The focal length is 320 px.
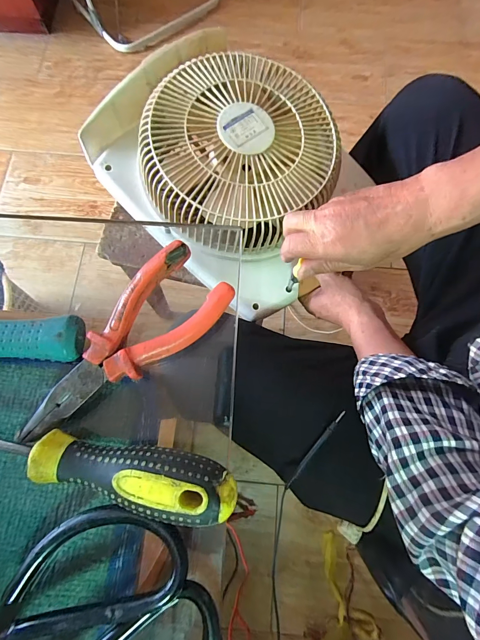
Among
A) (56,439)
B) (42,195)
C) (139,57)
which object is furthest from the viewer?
(139,57)

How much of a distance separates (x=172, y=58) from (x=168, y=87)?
0.224ft

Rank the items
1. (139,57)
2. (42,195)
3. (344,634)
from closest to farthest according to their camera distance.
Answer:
(344,634), (42,195), (139,57)

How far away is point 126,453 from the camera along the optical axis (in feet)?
0.519

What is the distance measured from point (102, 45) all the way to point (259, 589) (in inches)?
61.84

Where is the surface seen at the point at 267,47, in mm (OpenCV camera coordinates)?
(90, -887, 1053)

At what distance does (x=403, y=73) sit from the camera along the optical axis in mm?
1038

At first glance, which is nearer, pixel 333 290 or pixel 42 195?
pixel 333 290

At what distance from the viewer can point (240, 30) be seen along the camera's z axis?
104.9 cm

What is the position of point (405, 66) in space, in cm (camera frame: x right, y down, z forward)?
(53.4, -81.6, 104.1)

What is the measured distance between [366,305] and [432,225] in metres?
0.143

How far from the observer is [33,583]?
0.539ft

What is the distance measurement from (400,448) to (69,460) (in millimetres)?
244

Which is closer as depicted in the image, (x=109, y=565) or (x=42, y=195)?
(x=109, y=565)

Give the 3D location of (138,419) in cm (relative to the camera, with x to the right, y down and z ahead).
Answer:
(-6.3, 6.2, 20.0)

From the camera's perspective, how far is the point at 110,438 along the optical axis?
19.1 centimetres

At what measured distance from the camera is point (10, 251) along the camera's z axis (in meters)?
0.861

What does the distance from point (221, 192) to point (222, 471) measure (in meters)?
0.329

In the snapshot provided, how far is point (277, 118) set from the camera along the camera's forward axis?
41.3cm

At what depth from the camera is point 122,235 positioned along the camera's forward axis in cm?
51.4

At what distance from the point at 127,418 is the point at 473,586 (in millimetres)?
238

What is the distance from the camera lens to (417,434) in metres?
0.264
